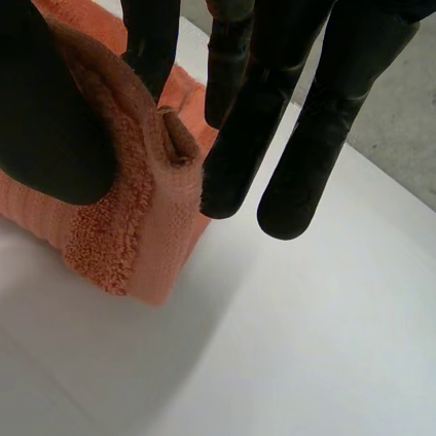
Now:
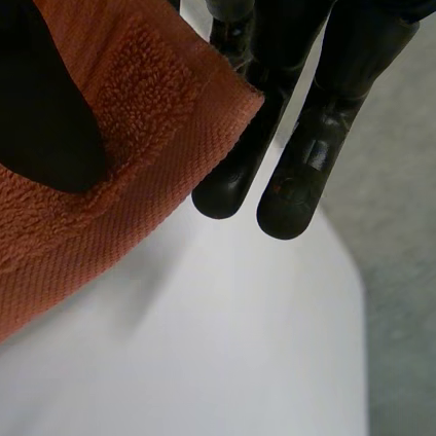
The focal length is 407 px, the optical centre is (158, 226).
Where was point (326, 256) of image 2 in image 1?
out of view
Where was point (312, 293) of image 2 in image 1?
out of view
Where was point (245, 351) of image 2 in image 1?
out of view
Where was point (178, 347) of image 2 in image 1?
[393, 368]
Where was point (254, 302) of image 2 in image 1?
[434, 323]
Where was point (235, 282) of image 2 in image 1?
[412, 307]
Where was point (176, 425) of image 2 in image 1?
[418, 432]
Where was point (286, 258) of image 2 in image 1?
out of view
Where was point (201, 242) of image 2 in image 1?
[373, 279]
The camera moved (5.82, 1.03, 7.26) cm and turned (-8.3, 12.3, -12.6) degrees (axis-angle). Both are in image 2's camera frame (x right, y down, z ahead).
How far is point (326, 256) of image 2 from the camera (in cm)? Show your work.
Match in image 1: out of view, so can't triangulate
Depth by eye ≈ 46.1 cm
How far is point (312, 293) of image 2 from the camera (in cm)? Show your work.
Match in image 1: out of view, so can't triangulate
Depth by eye ≈ 37.9 cm
